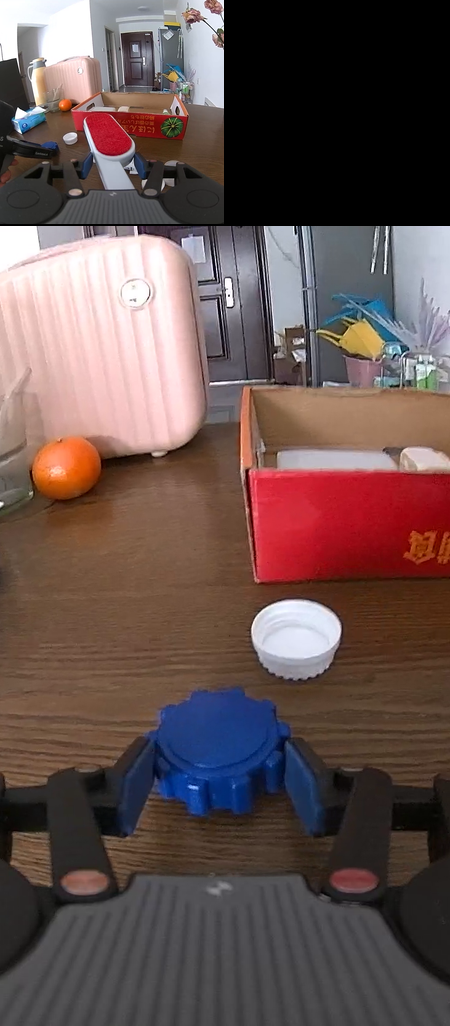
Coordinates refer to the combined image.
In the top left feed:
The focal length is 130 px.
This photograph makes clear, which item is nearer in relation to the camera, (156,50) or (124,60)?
(156,50)

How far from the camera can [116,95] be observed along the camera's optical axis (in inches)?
22.34

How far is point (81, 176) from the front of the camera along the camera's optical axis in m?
0.086

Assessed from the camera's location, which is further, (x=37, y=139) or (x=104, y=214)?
(x=37, y=139)

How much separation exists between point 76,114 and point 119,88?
4286mm

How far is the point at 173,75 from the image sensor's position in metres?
2.394

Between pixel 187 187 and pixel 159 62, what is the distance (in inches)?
194.54

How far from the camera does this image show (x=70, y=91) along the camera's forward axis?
0.637 metres

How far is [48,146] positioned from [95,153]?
23.5 centimetres

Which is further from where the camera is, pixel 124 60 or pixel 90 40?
pixel 124 60

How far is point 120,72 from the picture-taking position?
462.5cm

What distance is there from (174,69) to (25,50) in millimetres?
4585

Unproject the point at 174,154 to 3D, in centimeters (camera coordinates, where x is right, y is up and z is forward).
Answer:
(14.8, -9.7, 26.3)

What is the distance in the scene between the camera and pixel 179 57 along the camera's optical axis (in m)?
2.535

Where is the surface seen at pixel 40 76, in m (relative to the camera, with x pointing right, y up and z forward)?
(-0.445, 0.232, 0.697)

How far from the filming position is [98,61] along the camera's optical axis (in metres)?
0.652

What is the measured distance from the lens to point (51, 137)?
381 millimetres
